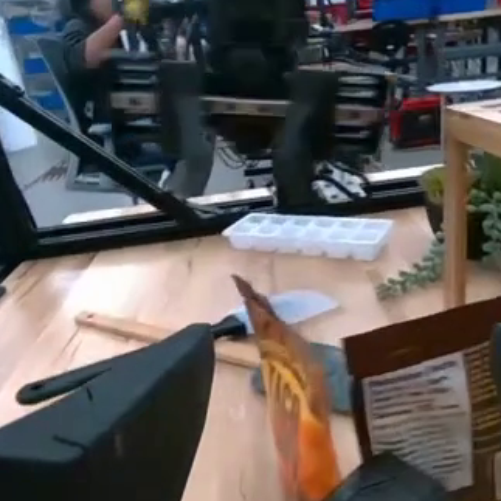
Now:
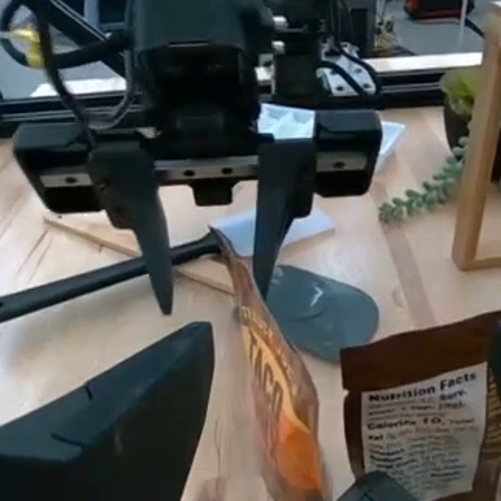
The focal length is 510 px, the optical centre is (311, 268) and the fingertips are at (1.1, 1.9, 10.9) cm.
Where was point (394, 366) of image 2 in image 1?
[388, 353]
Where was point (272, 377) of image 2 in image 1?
[290, 393]
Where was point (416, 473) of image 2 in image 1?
[420, 464]
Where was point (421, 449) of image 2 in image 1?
[420, 438]
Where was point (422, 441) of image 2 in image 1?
[420, 430]
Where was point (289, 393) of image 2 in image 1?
[304, 396]
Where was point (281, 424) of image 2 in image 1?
[301, 431]
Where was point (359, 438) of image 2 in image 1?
[365, 430]
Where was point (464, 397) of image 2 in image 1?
[449, 382]
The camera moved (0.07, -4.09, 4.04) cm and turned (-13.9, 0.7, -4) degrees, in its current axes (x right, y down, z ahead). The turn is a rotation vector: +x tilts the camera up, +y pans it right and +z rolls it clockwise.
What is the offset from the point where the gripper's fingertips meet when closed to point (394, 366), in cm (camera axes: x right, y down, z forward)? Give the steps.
Match in image 1: (388, 353)
Lens distortion: small
Without the rotation = (388, 353) rotated by (13.9, -0.7, 4) degrees = (379, 233)
Disparity in y = 233 - 366 = -133 px
Pixels from centre = 233 - 268 = -35 px
Depth = (focal length * move down - pixels from centre * move ahead) / disparity = (510 * (-4.09) - (-35) * 4.04) / (-133) = (-2085.9 - (-141.4)) / (-133) = -1944.5 / (-133) = 14.6 cm
Right of the camera = (x - centre x) * depth / focal length = (394 - 311) * 14.6 / 510 = 2.4 cm
Down from the camera = (y - centre y) * depth / focal length = (366 - 268) * 14.6 / 510 = 2.8 cm
Offset = (right, down, depth) - fingertips = (2.4, 2.8, 14.6) - (1.1, 1.9, 10.9) = (1.3, 0.9, 3.7) cm
Between the fingers? no
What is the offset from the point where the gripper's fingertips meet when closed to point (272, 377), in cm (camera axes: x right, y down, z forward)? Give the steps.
Match in image 1: (290, 393)
Lens distortion: small
Without the rotation = (290, 393) rotated by (13.9, -0.7, 4) degrees = (280, 265)
Disparity in y = 265 - 377 = -112 px
Pixels from centre = 265 - 268 = -3 px
Depth = (focal length * move down - pixels from centre * move ahead) / disparity = (510 * (-4.09) - (-3) * 4.04) / (-112) = (-2085.9 - (-12.12)) / (-112) = -2073.78 / (-112) = 18.5 cm
Right of the camera = (x - centre x) * depth / focal length = (272 - 311) * 18.5 / 510 = -1.4 cm
Down from the camera = (y - centre y) * depth / focal length = (377 - 268) * 18.5 / 510 = 4.0 cm
Offset = (right, down, depth) - fingertips = (-1.4, 4.0, 18.5) - (1.1, 1.9, 10.9) = (-2.5, 2.1, 7.6) cm
Between the fingers? no
